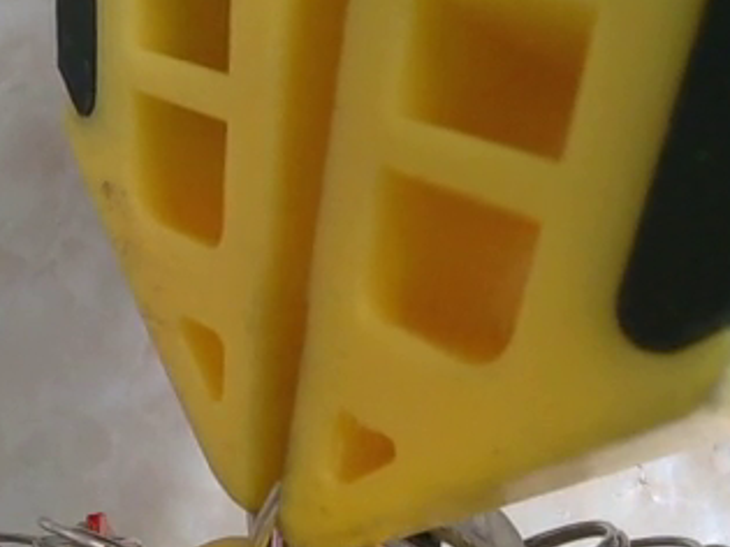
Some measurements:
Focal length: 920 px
(1) Could you estimate how far the spot at pixel x=47, y=202 is from the camera? Give it in centimeters.
Solution: about 24.4 cm
(2) Could you estimate how far the spot at pixel x=657, y=467 is from the camera? Give it in centimeters.
Solution: about 21.2 cm
(3) Could you estimate how far the spot at pixel x=33, y=77 is from the camera? Give it in centimeters.
Solution: about 26.8 cm
(4) Could you estimate how far the spot at pixel x=49, y=154 is from the camera? Give it in centimeters.
Solution: about 25.3 cm
(5) Could you estimate how far the spot at pixel x=174, y=279 is from the camera? Give it in centimeters.
Solution: about 7.1 cm
(6) Could you estimate how far the spot at pixel x=355, y=485 is from the camera? Give it in centimeters.
Solution: about 6.4 cm
(7) How far into the scene is the spot at pixel x=216, y=274, counting from the camera? Give it in centimeters.
Solution: about 6.7 cm
(8) I'm wondering how far the spot at pixel x=33, y=77 is from the spot at pixel x=355, y=485. Give it in centimeters.
Solution: about 23.9 cm
